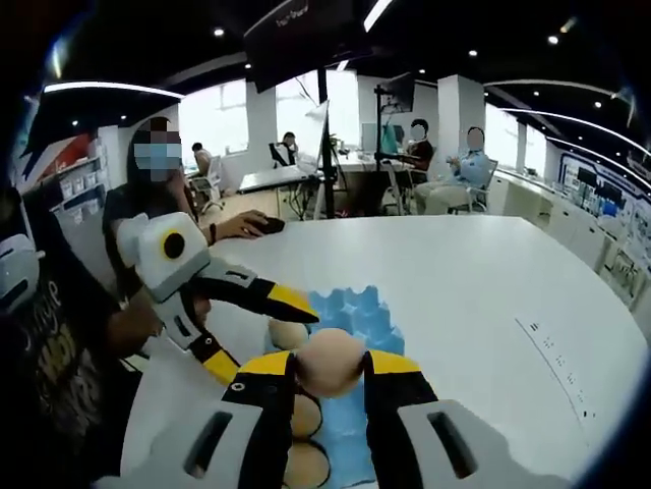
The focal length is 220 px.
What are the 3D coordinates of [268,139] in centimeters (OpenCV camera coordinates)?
(-126.2, -230.3, 382.5)

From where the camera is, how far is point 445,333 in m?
0.249

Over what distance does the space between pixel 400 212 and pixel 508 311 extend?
203.8cm

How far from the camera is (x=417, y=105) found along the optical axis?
3.533m

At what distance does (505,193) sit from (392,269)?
286.1 centimetres

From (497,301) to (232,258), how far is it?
544 mm

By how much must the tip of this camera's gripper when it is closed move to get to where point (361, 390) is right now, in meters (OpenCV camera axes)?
(0.018, 0.073, 0.038)

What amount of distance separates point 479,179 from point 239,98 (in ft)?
14.694

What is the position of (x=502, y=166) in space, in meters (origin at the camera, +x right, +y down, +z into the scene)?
(4.329, -2.123, 3.714)

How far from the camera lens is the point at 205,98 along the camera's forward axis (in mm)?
3128

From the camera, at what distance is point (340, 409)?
15.4 centimetres

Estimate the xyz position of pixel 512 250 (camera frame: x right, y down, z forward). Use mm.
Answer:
(509, -4, 436)

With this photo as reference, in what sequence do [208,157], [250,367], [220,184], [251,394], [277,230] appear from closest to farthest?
[251,394] → [250,367] → [277,230] → [208,157] → [220,184]

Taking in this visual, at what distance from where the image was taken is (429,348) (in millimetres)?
232

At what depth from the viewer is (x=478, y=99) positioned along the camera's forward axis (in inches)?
100.65

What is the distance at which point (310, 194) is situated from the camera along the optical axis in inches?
92.15

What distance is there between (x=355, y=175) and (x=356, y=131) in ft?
7.848

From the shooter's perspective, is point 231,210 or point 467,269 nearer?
point 467,269

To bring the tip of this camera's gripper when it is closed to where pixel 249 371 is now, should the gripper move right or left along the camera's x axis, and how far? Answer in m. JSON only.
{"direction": "left", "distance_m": 0.046}

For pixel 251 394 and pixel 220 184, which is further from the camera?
pixel 220 184

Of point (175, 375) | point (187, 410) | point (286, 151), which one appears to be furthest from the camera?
point (286, 151)

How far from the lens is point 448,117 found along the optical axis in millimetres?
3019

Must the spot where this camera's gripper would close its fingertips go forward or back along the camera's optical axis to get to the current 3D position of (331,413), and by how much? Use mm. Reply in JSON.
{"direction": "forward", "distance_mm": 21}

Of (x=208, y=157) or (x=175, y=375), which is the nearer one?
(x=175, y=375)

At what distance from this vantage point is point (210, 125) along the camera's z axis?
3456 millimetres

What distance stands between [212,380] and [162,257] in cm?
15.7

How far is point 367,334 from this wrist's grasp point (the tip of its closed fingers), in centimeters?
11.8
